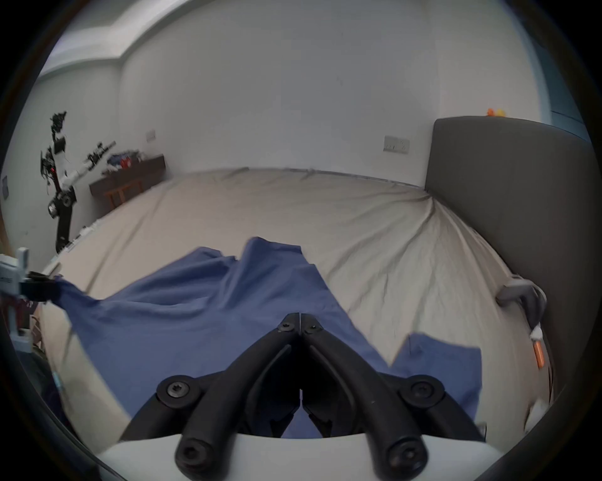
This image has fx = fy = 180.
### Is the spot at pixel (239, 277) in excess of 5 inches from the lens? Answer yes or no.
Yes

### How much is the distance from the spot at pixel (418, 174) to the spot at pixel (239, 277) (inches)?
50.0

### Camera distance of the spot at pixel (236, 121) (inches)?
41.0

